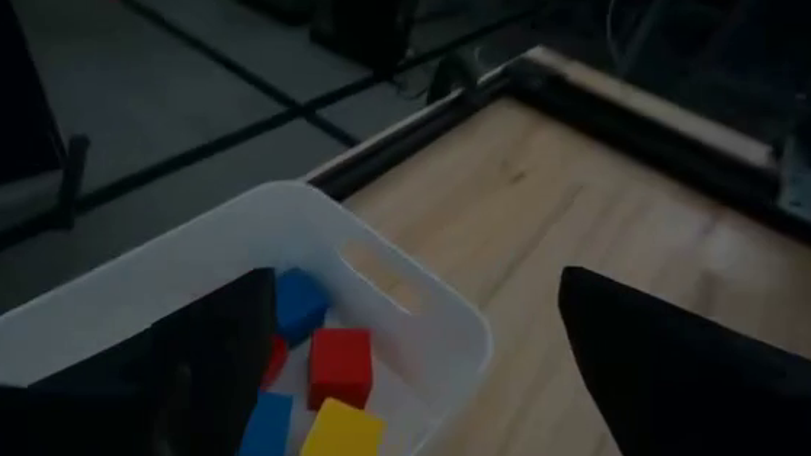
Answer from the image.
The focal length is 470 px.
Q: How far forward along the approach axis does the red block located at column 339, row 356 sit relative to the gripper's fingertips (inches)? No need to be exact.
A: 4 in
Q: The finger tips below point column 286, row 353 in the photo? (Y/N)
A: N
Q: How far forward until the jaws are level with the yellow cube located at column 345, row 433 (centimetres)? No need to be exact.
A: 6 cm
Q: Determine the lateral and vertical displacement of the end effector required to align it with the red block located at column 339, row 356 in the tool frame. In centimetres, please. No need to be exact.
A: 3 cm to the left, 9 cm down
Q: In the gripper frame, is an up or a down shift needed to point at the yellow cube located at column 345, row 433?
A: down
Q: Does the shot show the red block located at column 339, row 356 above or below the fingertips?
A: below
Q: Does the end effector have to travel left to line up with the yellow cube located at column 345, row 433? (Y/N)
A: Y
